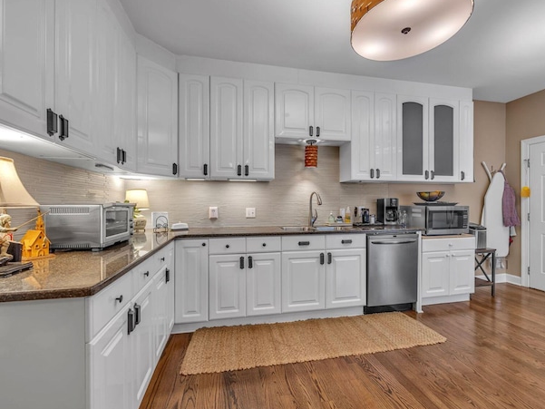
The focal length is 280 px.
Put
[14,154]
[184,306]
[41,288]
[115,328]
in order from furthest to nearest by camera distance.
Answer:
[184,306] → [14,154] → [115,328] → [41,288]

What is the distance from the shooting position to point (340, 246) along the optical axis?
2.89 metres

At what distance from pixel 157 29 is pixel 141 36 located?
19 cm

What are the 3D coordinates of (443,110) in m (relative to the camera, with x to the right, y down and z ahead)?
(2.23, -1.23, 3.59)

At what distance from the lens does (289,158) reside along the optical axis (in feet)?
11.4

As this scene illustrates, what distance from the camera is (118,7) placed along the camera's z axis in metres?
2.10

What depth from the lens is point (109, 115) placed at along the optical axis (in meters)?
1.92

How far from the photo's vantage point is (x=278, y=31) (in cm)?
246

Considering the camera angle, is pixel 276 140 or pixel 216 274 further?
pixel 276 140

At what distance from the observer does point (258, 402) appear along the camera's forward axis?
5.62 ft

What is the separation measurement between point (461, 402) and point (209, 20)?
10.8 feet

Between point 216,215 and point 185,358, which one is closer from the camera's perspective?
point 185,358

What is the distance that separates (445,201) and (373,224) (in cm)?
135

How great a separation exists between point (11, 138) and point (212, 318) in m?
2.05

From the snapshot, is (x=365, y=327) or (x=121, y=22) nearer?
(x=121, y=22)

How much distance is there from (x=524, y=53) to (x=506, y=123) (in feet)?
5.96

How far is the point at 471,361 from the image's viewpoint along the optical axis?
211 centimetres

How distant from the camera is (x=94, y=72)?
169 cm

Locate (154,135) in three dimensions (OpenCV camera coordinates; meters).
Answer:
(-1.13, -0.66, 2.66)

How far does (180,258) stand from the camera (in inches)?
101

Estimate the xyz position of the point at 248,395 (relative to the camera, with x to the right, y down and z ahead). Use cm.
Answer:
(-16, 122, 177)

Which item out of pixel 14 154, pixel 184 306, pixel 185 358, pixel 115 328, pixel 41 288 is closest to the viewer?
pixel 41 288

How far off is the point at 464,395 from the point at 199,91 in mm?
3323
